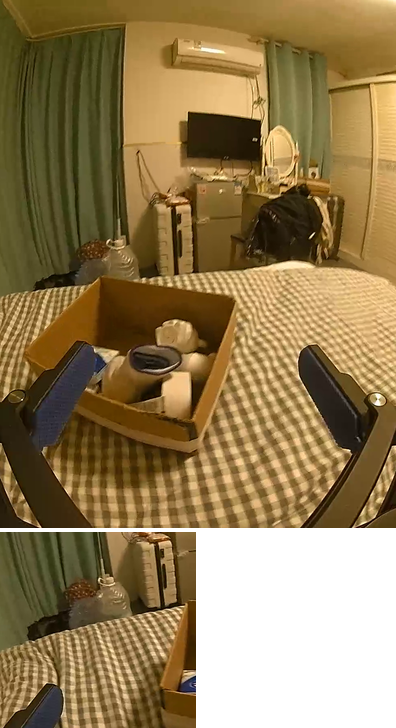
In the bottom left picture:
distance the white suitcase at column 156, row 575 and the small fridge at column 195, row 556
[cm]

Just about 40.5 centimeters.

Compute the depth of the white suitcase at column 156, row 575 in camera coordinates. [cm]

Roughly 171.7 centimeters.

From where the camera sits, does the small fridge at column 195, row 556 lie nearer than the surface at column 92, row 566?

yes

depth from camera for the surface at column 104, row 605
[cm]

Estimated at 165.6 centimeters.

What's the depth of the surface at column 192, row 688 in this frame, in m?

The depth is 0.284 meters.

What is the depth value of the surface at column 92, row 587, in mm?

Depth: 2059 millimeters.

